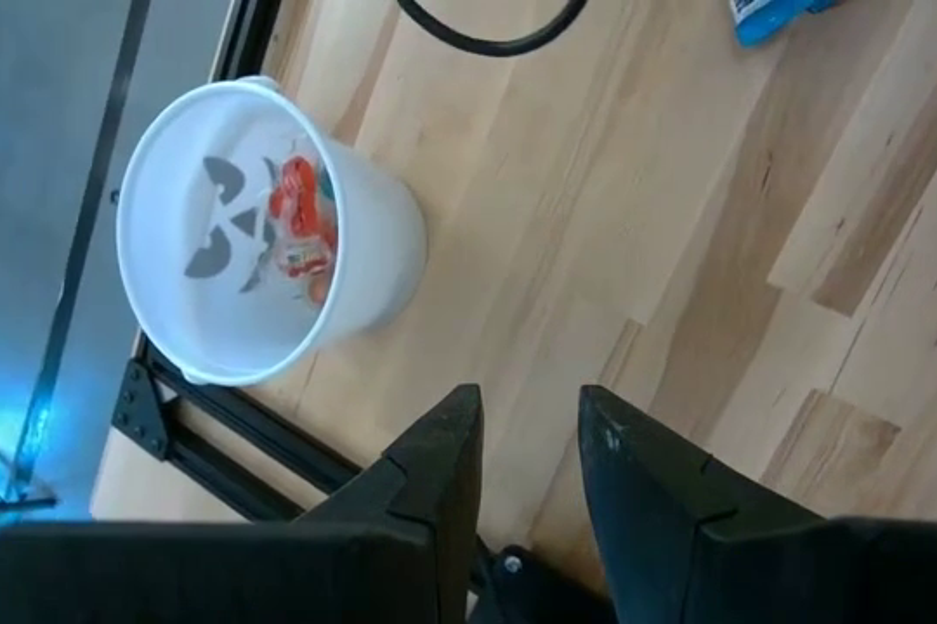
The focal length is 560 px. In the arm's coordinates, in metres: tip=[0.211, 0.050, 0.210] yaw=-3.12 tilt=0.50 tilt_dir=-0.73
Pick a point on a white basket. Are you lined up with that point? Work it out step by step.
White basket: pixel (255, 226)
Going straight down, the gripper lands at: (650, 343)
Error right in the picture ≈ -0.245 m
Error up in the picture ≈ 0.074 m
Picture right, in the arm's axes = (cos(yaw), sin(yaw)) = (cos(-3.12), sin(-3.12)) = (-1.000, -0.022)
Picture up, in the arm's axes = (-sin(yaw), cos(yaw)) = (0.022, -1.000)
Move = error right * picture right + error up * picture up = -0.245 * (-1.000, -0.022) + 0.074 * (0.022, -1.000) = (0.247, -0.069) m
New position = tip + move = (0.211, 0.050) + (0.247, -0.069) = (0.458, -0.019) m
Distance to move = sqrt(0.247^2 + (-0.069)^2) = 0.256 m
Lined up (within 0.02 m)? 0.256 >= 0.02, so no
